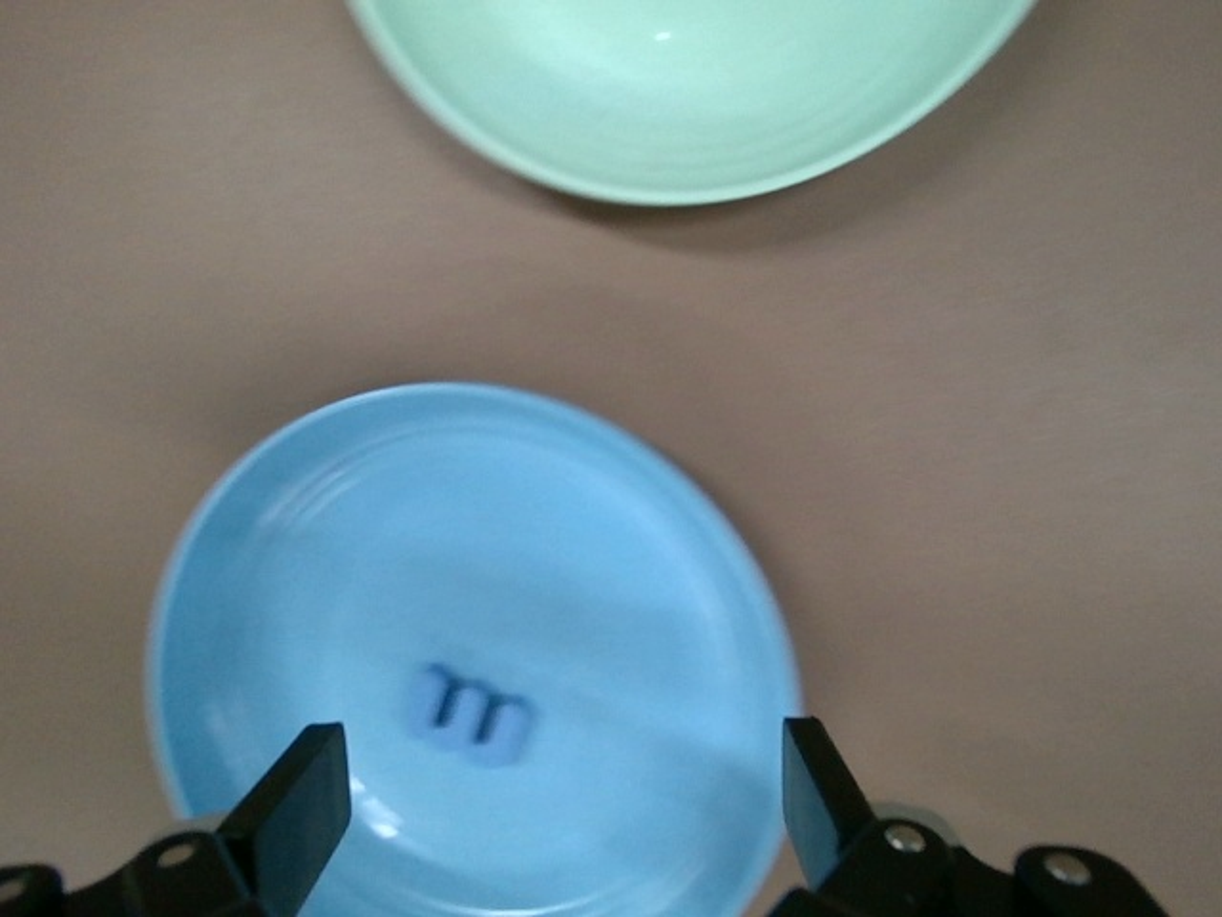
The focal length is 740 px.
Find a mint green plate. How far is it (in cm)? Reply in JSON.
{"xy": [669, 115], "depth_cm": 21.3}
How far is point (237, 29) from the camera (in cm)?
23.6
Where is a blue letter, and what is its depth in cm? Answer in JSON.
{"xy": [474, 711], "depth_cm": 24.3}
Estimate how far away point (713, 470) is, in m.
0.226
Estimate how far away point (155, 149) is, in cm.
24.4
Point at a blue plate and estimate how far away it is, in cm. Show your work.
Position in the image: (573, 535)
Edges: (147, 650), (791, 650)
Apparent span = 791 − 147 = 644 px
Physical span ≈ 20.3 cm
Distance from the camera = focal length × physical span / apparent span = 740 × 20.3 / 644 = 23.3 cm
